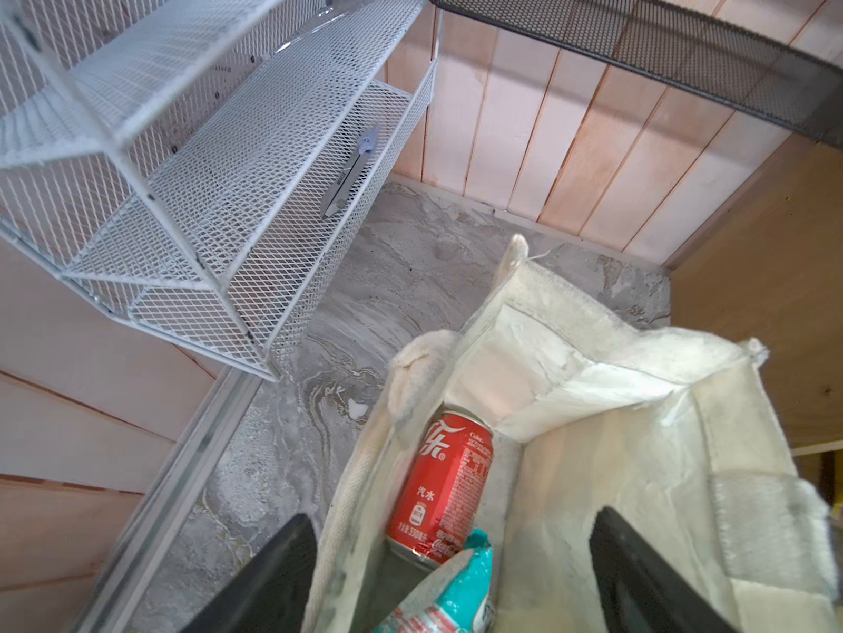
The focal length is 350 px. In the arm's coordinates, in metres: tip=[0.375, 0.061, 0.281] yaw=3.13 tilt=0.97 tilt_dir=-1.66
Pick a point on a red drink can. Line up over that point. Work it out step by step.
Red drink can: pixel (429, 528)
Spot straight below the gripper: (415, 534)
Error right in the image ≈ 0.010 m
Error up in the image ≈ 0.004 m
Image right, in the arm's axes = (cos(yaw), sin(yaw)) = (cos(3.13), sin(3.13)) = (-1.000, 0.012)
Image up, in the arm's axes = (-sin(yaw), cos(yaw)) = (-0.012, -1.000)
Move = error right × image right + error up × image up = 0.010 × (-1.000, 0.012) + 0.004 × (-0.012, -1.000) = (-0.010, -0.004) m
Target = tip + move = (0.375, 0.061) + (-0.010, -0.004) = (0.365, 0.057) m
Distance to move = √((-0.010)² + (-0.004)²) = 0.011 m
Already lined up (within 0.02 m)? 0.011 < 0.02, so yes
